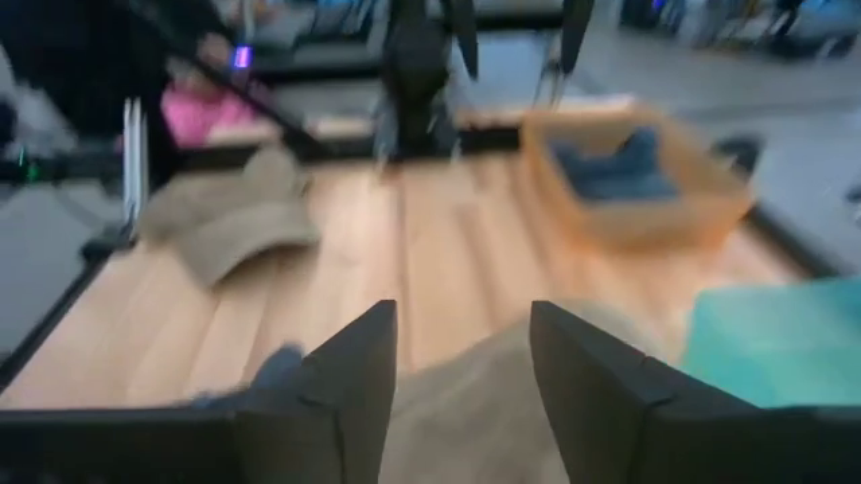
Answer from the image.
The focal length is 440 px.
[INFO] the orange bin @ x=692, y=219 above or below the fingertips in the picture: above
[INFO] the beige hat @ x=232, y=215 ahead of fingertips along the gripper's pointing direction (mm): 341
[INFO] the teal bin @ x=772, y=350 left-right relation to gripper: right
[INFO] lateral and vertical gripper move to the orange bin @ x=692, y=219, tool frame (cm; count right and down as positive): (24, 7)
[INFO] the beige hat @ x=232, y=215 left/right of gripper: left
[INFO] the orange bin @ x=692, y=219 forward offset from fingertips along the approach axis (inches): 12
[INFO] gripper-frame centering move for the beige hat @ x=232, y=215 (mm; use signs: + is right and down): (-218, 76)
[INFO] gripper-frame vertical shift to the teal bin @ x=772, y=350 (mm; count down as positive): 149
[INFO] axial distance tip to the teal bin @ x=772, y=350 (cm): 20
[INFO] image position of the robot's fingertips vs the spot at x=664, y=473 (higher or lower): higher
